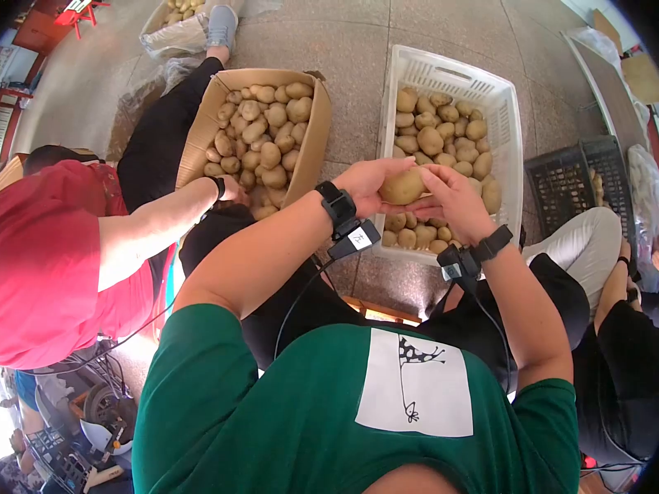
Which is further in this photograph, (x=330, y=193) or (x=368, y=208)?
(x=368, y=208)

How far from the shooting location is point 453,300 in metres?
0.602

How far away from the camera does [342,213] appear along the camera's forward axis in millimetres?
309

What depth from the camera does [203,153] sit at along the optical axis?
609 millimetres

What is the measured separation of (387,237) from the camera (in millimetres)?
497

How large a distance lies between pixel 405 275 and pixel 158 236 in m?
0.623

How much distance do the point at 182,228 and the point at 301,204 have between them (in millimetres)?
241

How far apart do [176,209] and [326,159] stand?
449mm

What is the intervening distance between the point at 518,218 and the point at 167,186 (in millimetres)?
792

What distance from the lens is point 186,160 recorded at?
21.61 inches

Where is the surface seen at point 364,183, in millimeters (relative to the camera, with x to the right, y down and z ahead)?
(45, -80, 312)

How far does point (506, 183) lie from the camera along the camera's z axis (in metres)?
0.459

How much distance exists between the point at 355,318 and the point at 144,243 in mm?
389

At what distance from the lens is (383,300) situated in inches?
27.97

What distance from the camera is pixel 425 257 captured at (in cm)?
44.1

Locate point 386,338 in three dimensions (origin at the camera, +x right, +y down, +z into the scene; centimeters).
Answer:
(6.8, 10.6, 27.8)

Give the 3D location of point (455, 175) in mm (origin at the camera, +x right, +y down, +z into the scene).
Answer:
(177, -102, 315)

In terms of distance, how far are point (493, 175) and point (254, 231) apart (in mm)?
561

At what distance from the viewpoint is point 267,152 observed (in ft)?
1.747
